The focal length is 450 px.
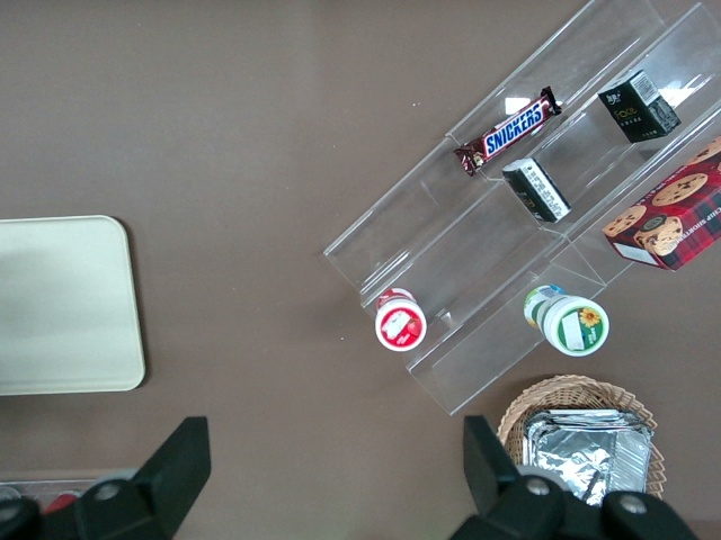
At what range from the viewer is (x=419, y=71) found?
0.586 metres

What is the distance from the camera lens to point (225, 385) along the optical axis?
66.4 centimetres

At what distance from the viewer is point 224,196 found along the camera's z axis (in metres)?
0.617

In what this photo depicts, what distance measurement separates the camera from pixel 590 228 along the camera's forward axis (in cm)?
51.4

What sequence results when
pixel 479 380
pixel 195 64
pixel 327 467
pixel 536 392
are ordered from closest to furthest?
pixel 479 380 → pixel 195 64 → pixel 536 392 → pixel 327 467

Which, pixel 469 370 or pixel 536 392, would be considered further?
pixel 536 392

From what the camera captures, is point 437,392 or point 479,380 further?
point 437,392

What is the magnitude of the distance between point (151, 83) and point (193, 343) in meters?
0.361

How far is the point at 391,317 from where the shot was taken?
0.448m

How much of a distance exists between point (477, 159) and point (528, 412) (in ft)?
1.219

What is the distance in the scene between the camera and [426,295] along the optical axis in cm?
63.5

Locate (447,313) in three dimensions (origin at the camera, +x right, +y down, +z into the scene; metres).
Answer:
(0.114, 0.066, 0.634)

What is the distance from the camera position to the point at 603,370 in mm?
654

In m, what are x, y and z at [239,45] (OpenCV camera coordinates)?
(-0.166, -0.288, 0.583)

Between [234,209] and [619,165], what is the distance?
0.519 meters

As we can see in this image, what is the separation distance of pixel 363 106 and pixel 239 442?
52.3 centimetres

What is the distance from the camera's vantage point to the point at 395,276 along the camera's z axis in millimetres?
626

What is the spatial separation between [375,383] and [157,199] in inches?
15.90

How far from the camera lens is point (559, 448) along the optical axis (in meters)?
0.610

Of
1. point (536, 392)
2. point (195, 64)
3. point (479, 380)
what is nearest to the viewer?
point (479, 380)

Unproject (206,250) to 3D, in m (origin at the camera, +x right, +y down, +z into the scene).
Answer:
(-0.227, -0.023, 0.631)

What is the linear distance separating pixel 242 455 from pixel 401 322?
397 mm

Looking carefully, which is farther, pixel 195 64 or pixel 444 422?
pixel 444 422
